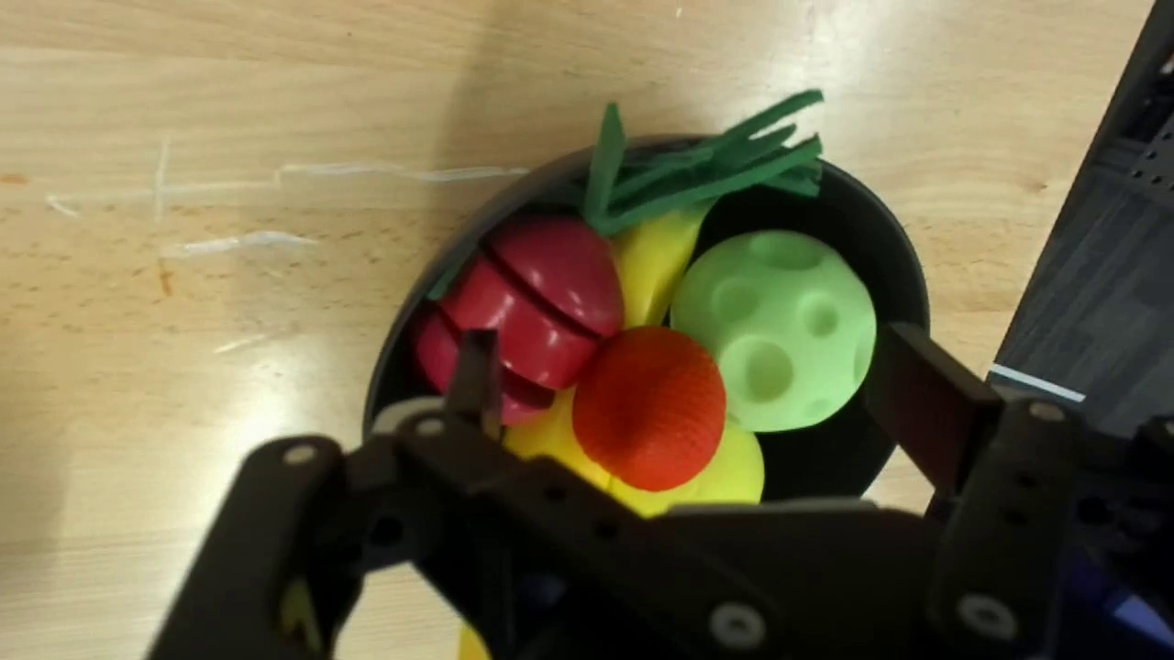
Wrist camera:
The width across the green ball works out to 0.048 m.
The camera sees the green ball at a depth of 0.190 m.
